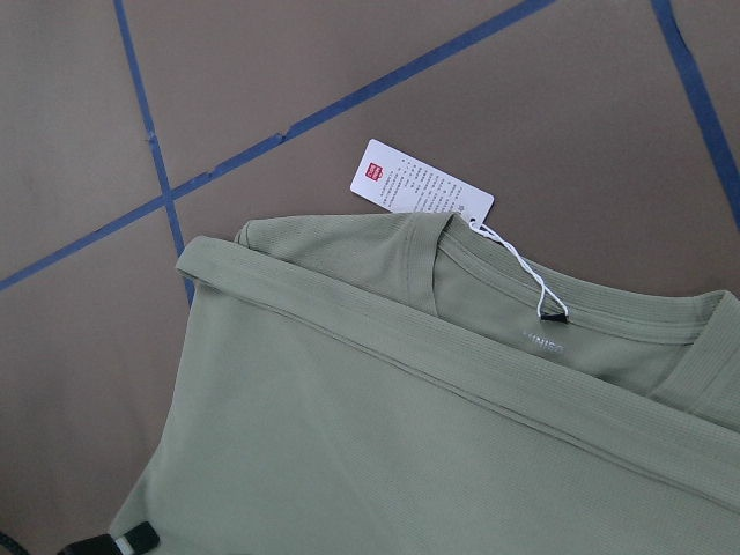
which is nearer, the spot at pixel (676, 28) or the spot at pixel (56, 322)
Should be the spot at pixel (676, 28).
Camera-to-spot at pixel (466, 497) range, in centimeters?
Estimated at 35.1 cm.
How far into the scene is the spot at pixel (519, 66), counting from the camera, in centimeters?
34.1 cm from the camera.
Where along the depth axis is the spot at pixel (295, 60), counting from the camera, in centimeters?
The depth is 40.8 cm.
Please report the distance between the lens and the spot at pixel (623, 356). [centimeters]
31.5 cm.
Estimate depth: the spot at pixel (117, 408). [centimeters]
About 48.9 cm.
What is the direct line distance between the spot at pixel (56, 322) and the spot at pixel (466, 497), in centimeters?
approx 42.4 cm
Next, the distance between the spot at pixel (623, 356) and the spot at pixel (295, 60). [centimeters]
I'd say 31.0 cm.
